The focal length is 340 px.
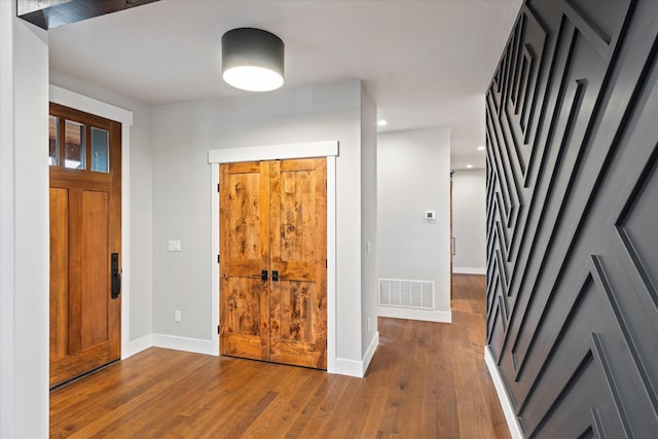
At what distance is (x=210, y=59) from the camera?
2762 mm

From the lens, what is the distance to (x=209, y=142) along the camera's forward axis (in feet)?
12.2

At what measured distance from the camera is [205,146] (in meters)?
3.74

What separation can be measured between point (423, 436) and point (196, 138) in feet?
11.3

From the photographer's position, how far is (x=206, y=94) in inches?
140

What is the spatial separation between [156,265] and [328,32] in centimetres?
310

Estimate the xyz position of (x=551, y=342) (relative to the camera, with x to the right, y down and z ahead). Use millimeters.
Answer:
(1009, 559, 1557)

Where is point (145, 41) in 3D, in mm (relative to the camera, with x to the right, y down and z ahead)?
(-1336, -1295, 2500)

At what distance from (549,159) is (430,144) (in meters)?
3.41

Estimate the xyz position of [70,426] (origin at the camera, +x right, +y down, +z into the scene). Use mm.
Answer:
(-1796, 1435, 2385)

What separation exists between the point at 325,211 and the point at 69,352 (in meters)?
2.62

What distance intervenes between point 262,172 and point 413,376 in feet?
7.89

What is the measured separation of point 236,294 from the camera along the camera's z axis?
3584mm

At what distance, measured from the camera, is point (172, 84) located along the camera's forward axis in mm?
3305

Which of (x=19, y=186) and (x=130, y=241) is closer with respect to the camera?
(x=19, y=186)

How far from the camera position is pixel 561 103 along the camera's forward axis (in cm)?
147

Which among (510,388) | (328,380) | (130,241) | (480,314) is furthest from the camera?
(480,314)

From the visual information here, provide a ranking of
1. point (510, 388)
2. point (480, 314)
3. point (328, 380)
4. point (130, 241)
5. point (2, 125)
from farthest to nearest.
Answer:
point (480, 314)
point (130, 241)
point (328, 380)
point (510, 388)
point (2, 125)

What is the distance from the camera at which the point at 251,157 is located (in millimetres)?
3479

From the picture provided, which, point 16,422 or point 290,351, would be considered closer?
point 16,422

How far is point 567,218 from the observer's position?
4.57 feet

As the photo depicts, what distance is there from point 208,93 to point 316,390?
9.94 ft

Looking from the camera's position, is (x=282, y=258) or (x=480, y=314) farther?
(x=480, y=314)
